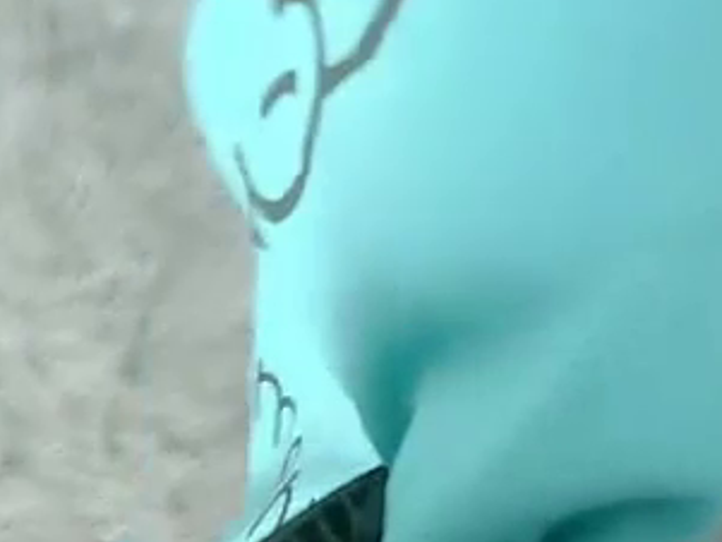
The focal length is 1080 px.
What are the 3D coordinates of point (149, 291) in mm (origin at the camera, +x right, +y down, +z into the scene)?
(-45, 5, 245)

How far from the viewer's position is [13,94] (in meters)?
0.244

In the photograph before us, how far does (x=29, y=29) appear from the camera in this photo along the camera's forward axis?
241mm

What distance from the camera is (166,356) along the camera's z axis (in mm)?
247

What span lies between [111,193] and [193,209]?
0.058 feet

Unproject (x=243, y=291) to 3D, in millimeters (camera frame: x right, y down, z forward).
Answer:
(-25, 5, 241)

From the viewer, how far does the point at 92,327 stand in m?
0.249

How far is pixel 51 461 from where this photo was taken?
25.6cm

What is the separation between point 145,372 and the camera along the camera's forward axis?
0.248 m

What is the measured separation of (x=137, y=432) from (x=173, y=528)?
2.3 centimetres

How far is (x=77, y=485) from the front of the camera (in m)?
0.256

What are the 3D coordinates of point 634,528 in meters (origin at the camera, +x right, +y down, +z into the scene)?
(0.027, 0.026, 0.105)

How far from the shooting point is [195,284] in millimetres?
242

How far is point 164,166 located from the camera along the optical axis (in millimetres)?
240
